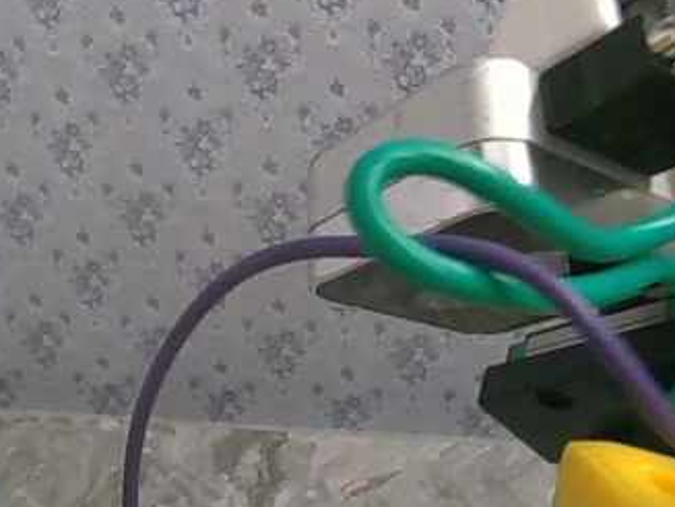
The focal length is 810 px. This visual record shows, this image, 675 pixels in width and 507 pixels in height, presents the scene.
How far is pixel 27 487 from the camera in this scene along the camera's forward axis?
62.3 cm

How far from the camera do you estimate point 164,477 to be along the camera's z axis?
0.632m

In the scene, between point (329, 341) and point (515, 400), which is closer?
point (515, 400)

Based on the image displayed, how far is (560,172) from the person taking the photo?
0.108 meters

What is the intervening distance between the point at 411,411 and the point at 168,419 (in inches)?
8.51

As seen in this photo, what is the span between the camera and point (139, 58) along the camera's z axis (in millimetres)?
635

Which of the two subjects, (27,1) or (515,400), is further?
(27,1)

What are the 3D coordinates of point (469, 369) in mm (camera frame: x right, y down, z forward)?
(112, 99, 725)

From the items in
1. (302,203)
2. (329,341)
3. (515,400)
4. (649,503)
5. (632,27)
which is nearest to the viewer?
(649,503)

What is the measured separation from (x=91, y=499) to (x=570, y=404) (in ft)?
1.739

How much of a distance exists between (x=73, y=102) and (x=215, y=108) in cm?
12.3

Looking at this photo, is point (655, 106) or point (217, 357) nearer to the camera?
point (655, 106)

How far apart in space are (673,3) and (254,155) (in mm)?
570

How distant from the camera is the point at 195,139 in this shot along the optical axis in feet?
2.168

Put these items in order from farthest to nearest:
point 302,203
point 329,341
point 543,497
point 329,341
point 302,203
point 543,497

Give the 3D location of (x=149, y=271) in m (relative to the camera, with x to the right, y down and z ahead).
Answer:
(-0.169, 0.015, 0.717)

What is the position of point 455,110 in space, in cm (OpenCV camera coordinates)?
(1.5, -1.9, 10.8)

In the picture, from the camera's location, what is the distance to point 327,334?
2.381 ft

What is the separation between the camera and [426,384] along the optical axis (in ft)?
2.412

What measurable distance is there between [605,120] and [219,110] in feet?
1.865

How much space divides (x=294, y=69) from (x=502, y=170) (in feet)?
1.795

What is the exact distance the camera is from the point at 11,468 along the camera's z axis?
0.640 meters

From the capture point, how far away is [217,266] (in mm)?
708
